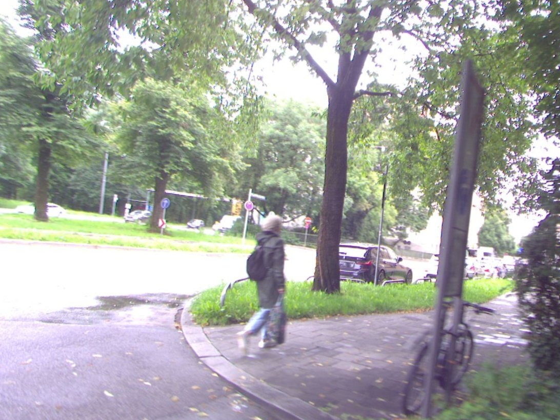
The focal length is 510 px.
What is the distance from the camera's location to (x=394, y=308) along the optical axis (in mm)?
10430

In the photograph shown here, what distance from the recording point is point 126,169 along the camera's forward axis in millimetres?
35311

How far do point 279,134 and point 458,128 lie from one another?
43470 millimetres

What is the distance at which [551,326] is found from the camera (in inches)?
211

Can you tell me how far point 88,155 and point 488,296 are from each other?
26.7 metres

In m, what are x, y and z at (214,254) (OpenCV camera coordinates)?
(-2.70, 1.84, 22.30)

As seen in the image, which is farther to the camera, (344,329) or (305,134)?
(305,134)

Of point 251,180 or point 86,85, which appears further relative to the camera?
point 251,180

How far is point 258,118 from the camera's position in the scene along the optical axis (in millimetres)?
14347

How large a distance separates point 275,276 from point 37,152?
31554mm

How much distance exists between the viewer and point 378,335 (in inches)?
307

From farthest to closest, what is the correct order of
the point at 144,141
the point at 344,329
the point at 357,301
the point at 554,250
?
the point at 144,141 → the point at 357,301 → the point at 344,329 → the point at 554,250

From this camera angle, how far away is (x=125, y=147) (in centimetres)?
3926

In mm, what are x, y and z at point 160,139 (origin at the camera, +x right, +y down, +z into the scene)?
(-7360, -4203, 34023)

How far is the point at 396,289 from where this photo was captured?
46.6ft

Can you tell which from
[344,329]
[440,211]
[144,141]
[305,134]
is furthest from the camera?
[305,134]

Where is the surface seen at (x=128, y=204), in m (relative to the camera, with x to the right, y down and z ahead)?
(-23.17, -0.69, 84.56)

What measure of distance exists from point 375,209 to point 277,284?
49.7m

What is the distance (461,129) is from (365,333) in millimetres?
4615

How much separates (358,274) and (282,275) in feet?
31.0

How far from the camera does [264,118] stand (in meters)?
14.4

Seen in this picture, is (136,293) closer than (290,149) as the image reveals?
Yes

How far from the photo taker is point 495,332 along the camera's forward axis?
9027mm
